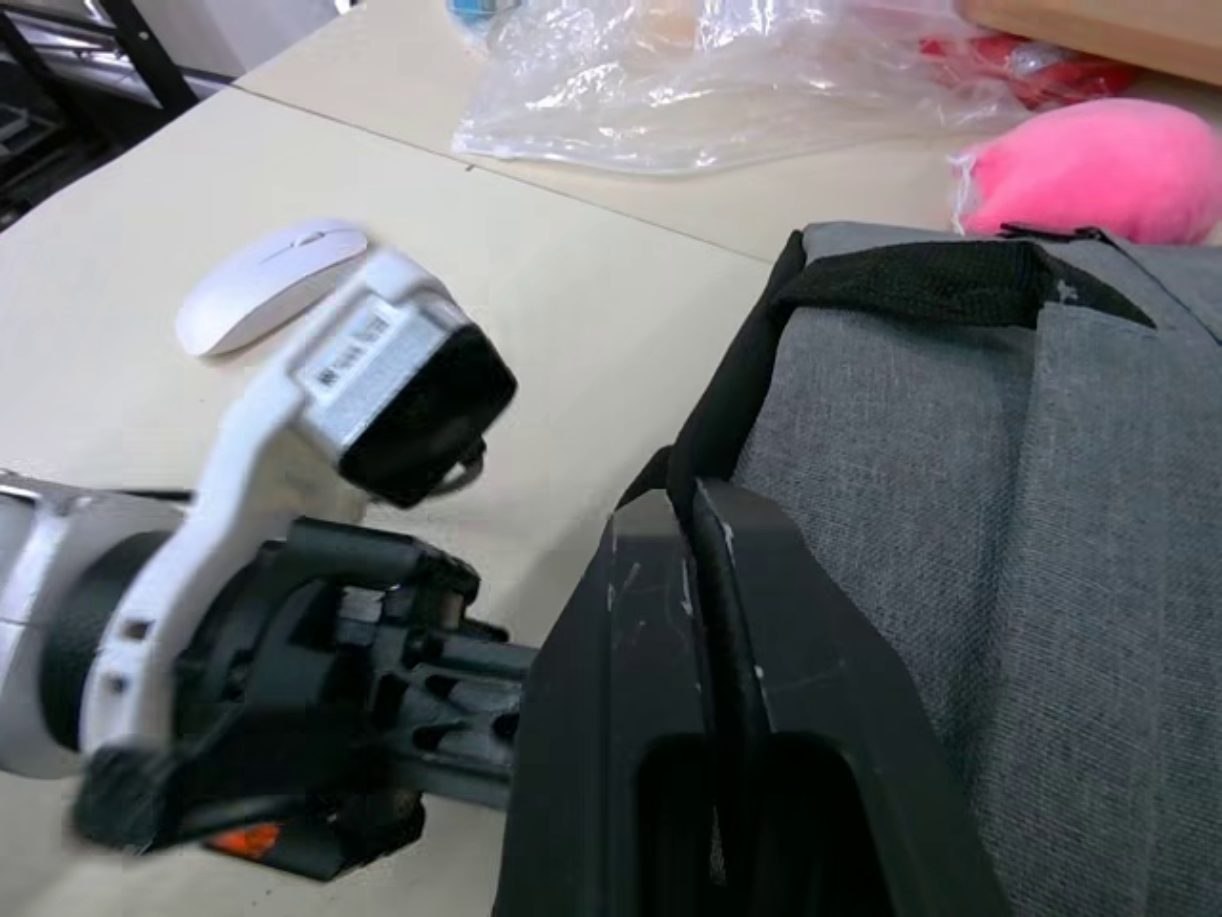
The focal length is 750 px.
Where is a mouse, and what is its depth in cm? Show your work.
Position in the image: (294, 266)
Endpoints: (177, 338), (359, 229)
Size in pixels = √((359 - 177)² + (338 - 229)²) = 212 px
Physical size ≈ 10.5 cm
Depth = focal length · physical size / size in pixels = 750 · 10.5 / 212 = 37.1 cm
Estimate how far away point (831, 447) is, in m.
0.125
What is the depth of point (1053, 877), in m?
0.081
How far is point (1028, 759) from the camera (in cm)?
8.7
